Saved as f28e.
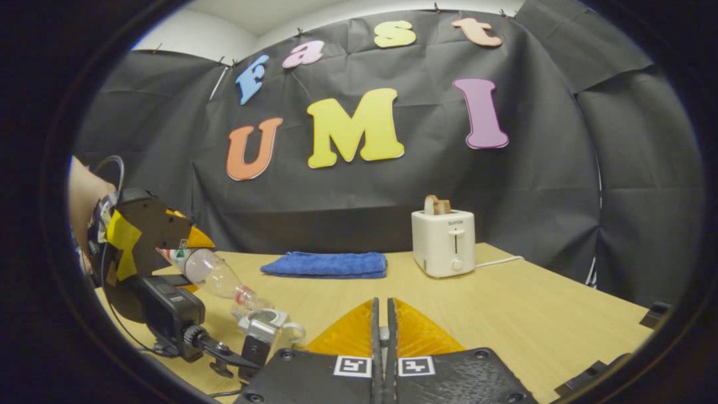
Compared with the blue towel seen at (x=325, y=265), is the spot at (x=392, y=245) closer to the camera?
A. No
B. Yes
A
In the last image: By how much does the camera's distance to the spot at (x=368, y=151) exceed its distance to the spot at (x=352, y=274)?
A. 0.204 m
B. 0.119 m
A
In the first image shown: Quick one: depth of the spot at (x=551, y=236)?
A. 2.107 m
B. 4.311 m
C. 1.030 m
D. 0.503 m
D
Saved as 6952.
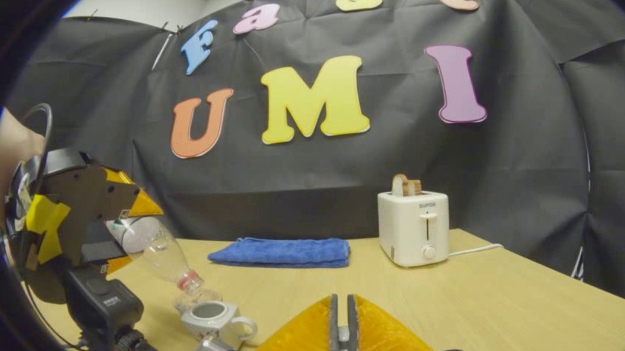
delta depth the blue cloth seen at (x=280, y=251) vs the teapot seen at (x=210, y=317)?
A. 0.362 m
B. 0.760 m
A
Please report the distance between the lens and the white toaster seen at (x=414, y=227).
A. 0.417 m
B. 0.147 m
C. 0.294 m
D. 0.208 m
A
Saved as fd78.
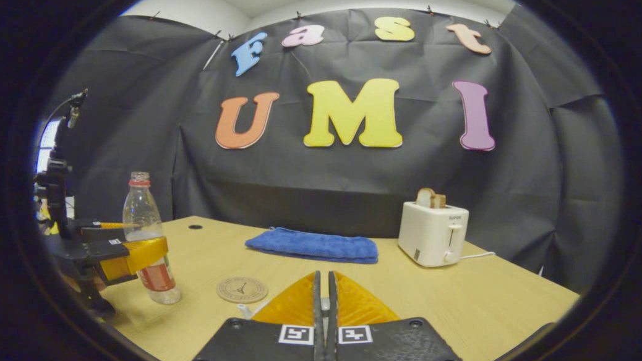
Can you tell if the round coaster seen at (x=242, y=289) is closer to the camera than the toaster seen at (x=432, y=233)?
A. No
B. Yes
B
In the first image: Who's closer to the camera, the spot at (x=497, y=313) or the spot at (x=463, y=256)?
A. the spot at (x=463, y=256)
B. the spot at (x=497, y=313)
B
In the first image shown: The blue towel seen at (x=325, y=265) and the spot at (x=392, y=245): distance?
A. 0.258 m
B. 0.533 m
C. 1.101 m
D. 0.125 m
A
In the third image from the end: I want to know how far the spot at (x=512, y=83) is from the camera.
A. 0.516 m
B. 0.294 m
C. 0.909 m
A
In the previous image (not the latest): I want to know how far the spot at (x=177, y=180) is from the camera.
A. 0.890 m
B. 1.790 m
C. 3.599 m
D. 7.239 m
A
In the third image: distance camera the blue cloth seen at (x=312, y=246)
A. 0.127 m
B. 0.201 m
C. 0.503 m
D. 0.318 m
C
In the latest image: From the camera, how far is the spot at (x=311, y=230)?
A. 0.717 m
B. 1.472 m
A
